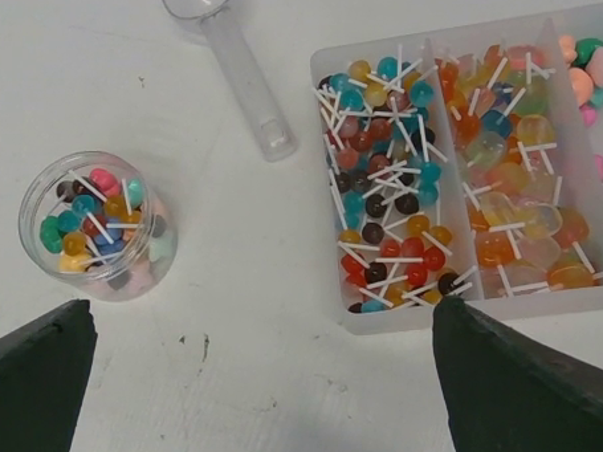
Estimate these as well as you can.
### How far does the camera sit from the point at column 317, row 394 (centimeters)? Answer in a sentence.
From the viewpoint of this photo, the point at column 317, row 394 is 33.7 cm away.

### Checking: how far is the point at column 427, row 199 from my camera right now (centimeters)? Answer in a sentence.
Looking through the camera, the point at column 427, row 199 is about 35.9 cm away.

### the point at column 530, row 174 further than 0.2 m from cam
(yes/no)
yes

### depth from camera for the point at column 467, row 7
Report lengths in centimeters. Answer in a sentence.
The point at column 467, row 7 lies at roughly 42.9 cm from the camera.

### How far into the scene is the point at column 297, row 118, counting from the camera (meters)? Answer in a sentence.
From the lens, the point at column 297, row 118 is about 0.412 m away.

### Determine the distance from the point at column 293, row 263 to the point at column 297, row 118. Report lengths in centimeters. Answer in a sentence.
A straight line from the point at column 293, row 263 to the point at column 297, row 118 would be 10.9 cm long.

